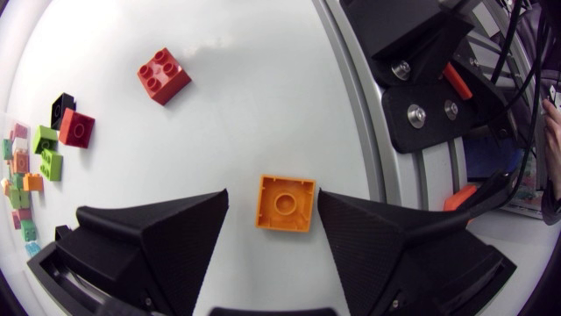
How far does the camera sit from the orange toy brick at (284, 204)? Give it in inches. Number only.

4.5

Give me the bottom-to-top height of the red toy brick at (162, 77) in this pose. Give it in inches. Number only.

0.9

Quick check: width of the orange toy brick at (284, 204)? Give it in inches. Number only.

1.3

